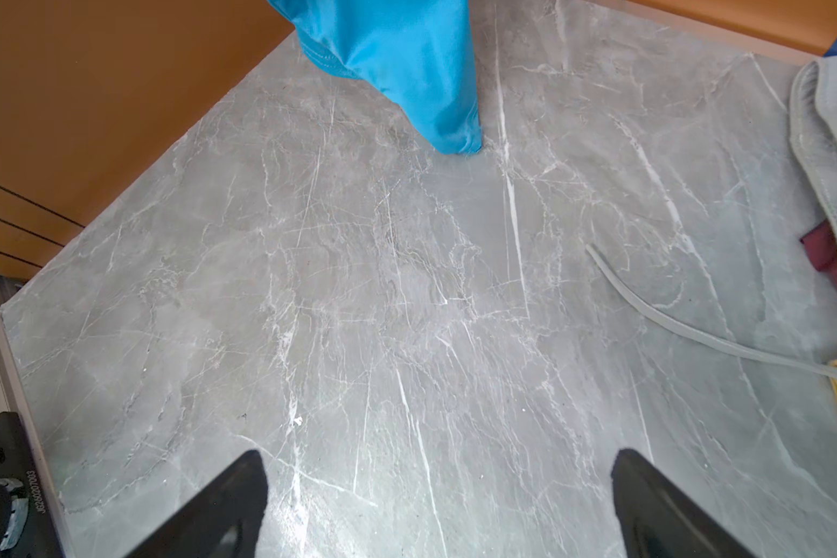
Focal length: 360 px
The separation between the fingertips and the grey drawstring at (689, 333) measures 24.5 cm.
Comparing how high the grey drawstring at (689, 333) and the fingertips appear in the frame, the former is higher.
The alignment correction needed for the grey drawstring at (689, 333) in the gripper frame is 18.2 cm to the right and 7.3 cm down.
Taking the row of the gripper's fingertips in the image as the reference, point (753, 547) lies below it.
